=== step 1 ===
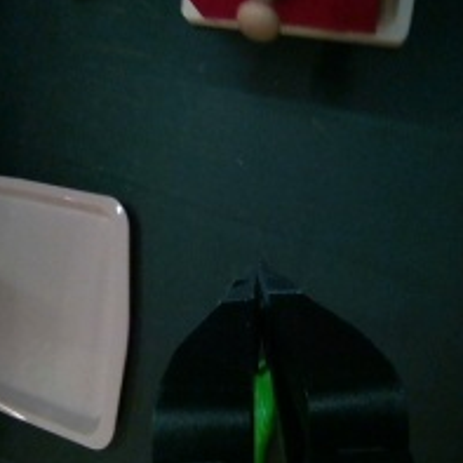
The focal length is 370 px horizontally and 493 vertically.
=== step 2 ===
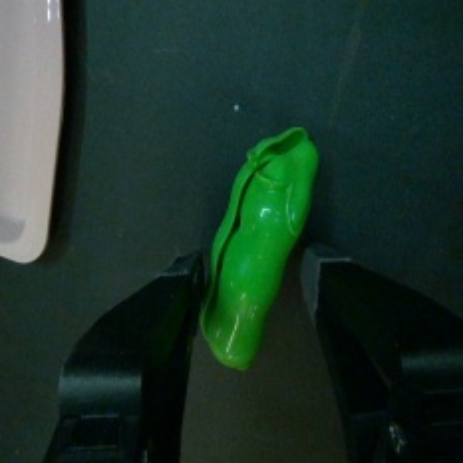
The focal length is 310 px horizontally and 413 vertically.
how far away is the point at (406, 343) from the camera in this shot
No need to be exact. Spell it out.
Seven centimetres.
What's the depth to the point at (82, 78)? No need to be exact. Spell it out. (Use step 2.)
Fifteen centimetres.
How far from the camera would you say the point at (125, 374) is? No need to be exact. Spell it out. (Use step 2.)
Seven centimetres.
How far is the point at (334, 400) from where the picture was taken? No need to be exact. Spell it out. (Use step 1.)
Seven centimetres.
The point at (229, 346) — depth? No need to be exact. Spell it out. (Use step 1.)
Nine centimetres.
